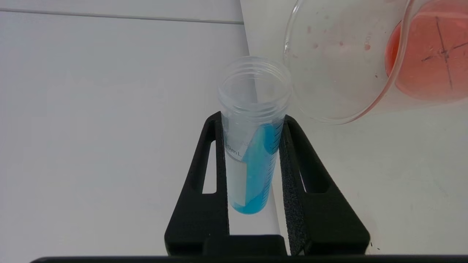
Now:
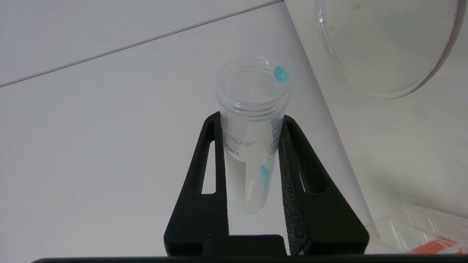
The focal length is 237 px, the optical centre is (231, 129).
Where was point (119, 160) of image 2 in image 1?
[20, 141]
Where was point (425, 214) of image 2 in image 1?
hidden
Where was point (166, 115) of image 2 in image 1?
[96, 101]
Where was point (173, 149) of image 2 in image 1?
[97, 141]
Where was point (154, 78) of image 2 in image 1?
[92, 58]
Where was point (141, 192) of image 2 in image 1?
[41, 185]
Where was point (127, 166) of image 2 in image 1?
[29, 150]
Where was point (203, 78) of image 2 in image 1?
[149, 73]
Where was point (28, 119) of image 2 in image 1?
out of view
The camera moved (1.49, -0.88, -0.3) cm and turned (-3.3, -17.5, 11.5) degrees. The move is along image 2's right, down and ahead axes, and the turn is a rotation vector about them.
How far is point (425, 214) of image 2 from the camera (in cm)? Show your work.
Match in image 1: hidden, so can't triangulate
Estimated depth ≈ 24.7 cm
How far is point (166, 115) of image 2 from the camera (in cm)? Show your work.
Match in image 1: (96, 101)
Lens distortion: small
Corrected for the turn = (96, 101) rotated by (3.3, 17.5, -11.5) degrees = (175, 109)
Parallax in x = 175 − 166 = 9 px, too small to triangulate
Estimated depth ≈ 37.8 cm
